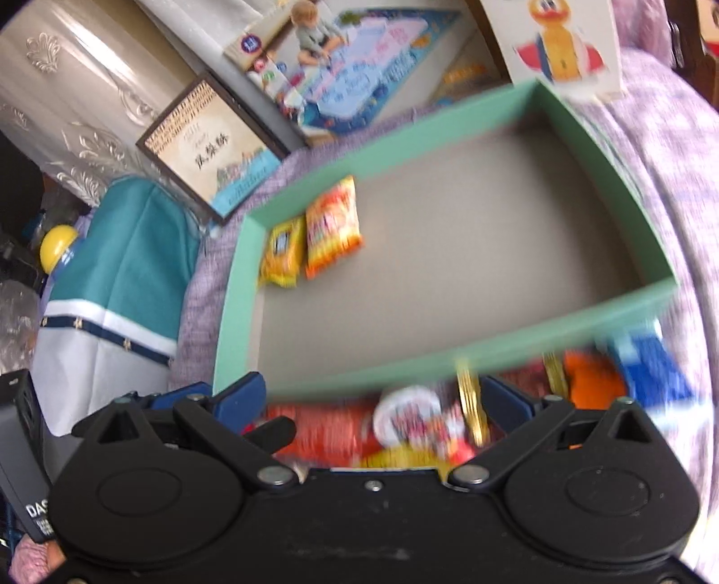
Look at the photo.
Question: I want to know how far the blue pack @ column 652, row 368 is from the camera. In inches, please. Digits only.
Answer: 6

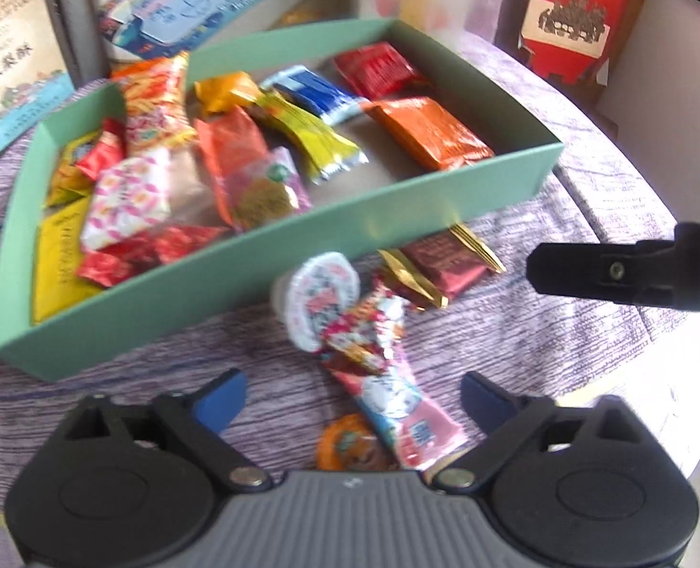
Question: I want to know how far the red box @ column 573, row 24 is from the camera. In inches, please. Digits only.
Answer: 24

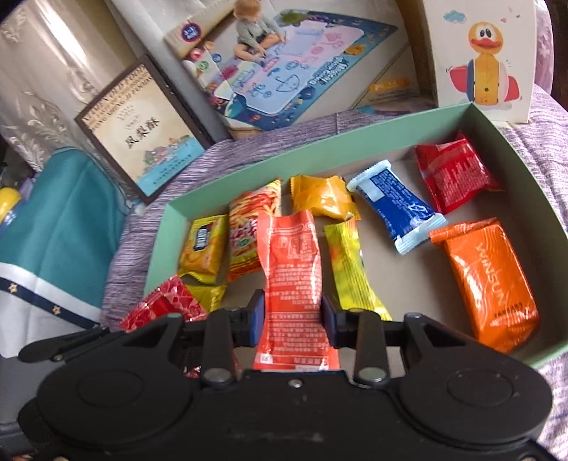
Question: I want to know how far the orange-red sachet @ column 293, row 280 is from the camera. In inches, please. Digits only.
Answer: 6

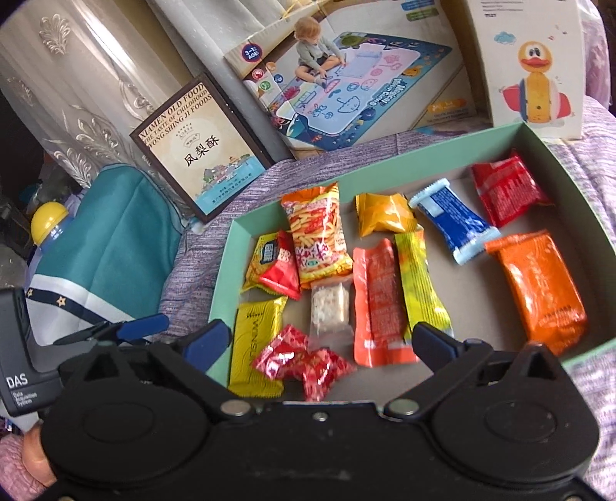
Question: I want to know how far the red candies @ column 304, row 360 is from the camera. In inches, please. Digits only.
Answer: 10

